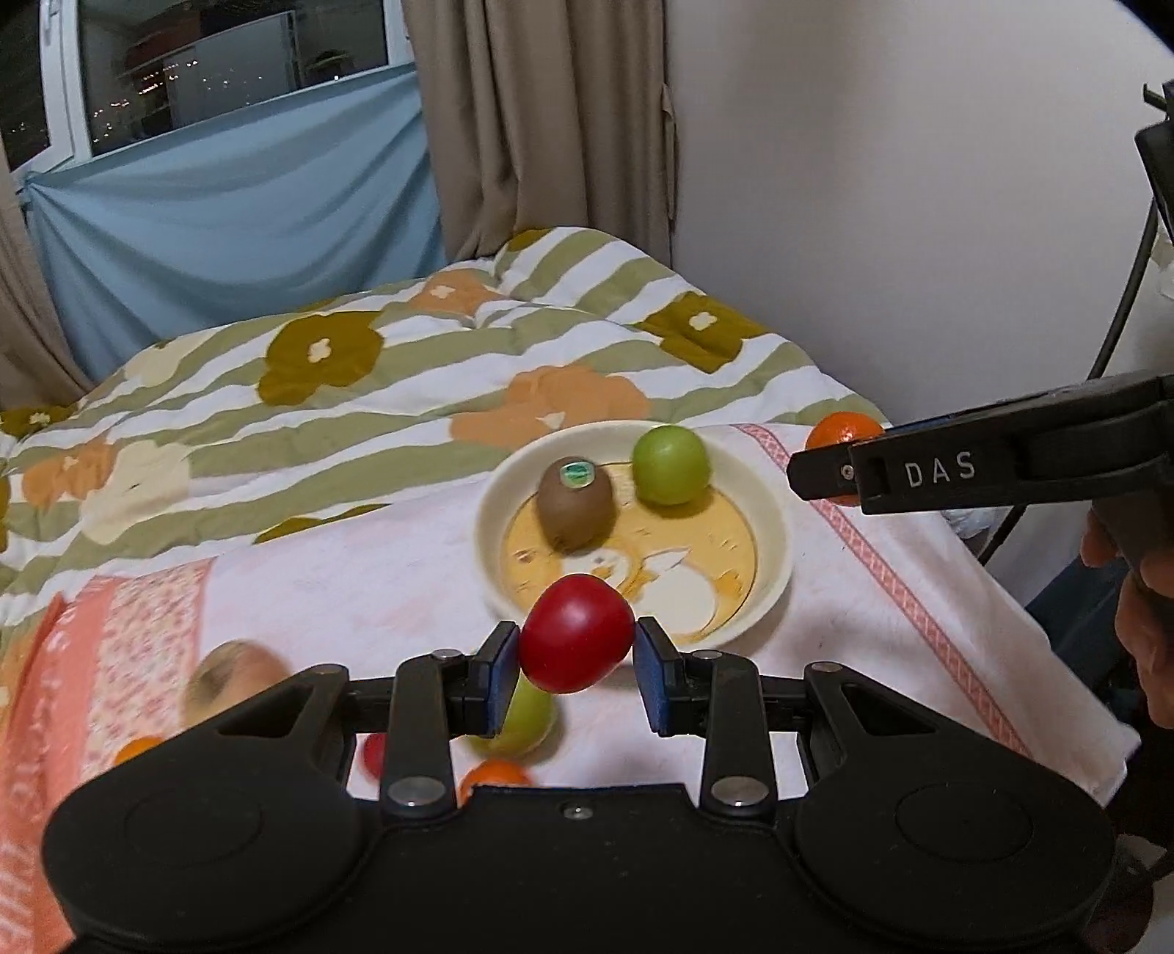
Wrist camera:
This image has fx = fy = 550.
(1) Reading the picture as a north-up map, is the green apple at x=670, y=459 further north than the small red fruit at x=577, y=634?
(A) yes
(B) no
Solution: A
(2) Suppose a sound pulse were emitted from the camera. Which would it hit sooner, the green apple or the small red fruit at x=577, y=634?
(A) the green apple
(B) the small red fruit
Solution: B
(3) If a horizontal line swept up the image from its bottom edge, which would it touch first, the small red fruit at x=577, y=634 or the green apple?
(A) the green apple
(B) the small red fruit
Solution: B
